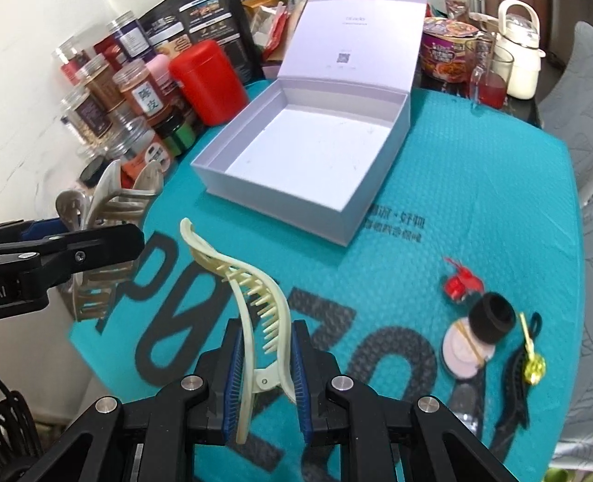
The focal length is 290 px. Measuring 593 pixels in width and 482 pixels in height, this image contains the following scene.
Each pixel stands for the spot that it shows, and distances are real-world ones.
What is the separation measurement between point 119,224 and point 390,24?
457 mm

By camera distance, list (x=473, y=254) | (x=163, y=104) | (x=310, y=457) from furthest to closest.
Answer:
(x=163, y=104) → (x=473, y=254) → (x=310, y=457)

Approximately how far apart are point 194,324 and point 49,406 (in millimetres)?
738

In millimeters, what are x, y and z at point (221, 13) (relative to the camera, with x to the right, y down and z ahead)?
(-128, -437, 401)

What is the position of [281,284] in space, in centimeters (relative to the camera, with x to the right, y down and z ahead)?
(-1.5, 4.5, 29.4)

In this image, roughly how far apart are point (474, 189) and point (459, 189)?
0.022 m

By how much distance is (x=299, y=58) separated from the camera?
0.404 metres

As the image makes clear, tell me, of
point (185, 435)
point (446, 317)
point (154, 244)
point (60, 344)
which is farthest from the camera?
point (60, 344)

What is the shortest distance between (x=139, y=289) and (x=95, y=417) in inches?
13.03

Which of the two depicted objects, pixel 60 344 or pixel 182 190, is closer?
pixel 182 190

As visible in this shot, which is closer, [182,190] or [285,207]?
[285,207]

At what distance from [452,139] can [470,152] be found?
33mm

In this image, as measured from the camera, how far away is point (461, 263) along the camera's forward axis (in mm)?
257

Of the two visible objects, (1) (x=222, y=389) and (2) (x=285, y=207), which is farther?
(2) (x=285, y=207)

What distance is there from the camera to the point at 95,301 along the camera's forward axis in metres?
0.148

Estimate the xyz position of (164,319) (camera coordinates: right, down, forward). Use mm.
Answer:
(-154, 93, 301)

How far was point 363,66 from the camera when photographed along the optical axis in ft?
1.163

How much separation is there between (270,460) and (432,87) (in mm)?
605

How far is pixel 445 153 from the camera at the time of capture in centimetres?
33.2

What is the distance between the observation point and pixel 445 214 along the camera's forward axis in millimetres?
290

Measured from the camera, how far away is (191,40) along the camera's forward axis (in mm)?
432

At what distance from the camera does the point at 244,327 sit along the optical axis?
108 mm

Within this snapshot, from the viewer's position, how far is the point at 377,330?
24.7 centimetres
